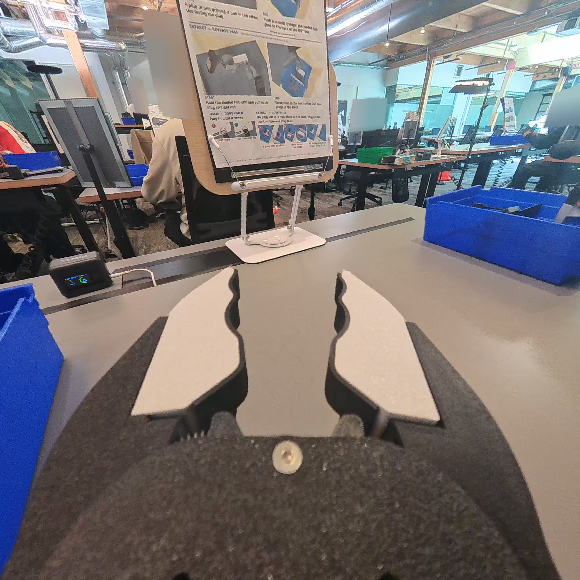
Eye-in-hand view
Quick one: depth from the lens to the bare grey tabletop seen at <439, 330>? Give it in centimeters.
34.0 cm, roughly.

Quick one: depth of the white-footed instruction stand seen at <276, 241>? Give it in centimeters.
60.9 cm, roughly.

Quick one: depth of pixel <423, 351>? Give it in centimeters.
7.9 cm, roughly.

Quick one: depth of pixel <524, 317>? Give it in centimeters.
35.6 cm, roughly.

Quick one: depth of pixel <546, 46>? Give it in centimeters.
473.2 cm, roughly.

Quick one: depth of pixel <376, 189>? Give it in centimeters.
480.0 cm, roughly.

